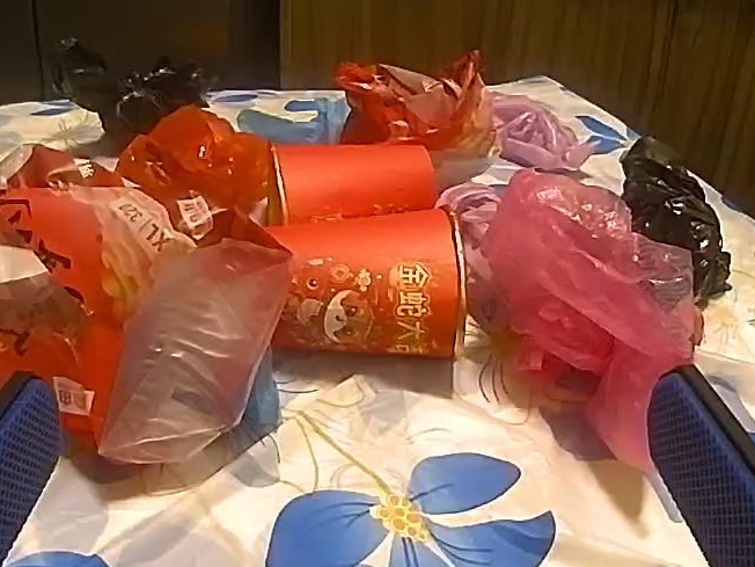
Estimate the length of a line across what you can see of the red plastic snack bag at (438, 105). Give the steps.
Real span ~ 8.4 cm
Edges: (349, 111), (490, 103)
Apparent span = sqrt((490 - 349)**2 + (111 - 103)**2) = 141 px
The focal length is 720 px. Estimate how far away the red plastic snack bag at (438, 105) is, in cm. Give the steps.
Distance from the camera = focal length * real span / apparent span = 720 * 8.4 / 141 = 42.9 cm
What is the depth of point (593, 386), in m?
0.28
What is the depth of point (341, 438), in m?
0.27
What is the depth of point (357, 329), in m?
0.29
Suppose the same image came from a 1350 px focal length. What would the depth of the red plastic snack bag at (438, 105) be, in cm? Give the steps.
Distance from the camera = focal length * real span / apparent span = 1350 * 8.4 / 141 = 80.4 cm
